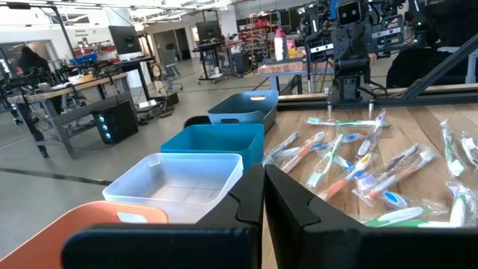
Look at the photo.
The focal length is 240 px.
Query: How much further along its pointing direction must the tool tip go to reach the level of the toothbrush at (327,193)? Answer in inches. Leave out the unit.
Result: 8.5
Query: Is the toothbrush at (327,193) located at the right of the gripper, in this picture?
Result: Yes.
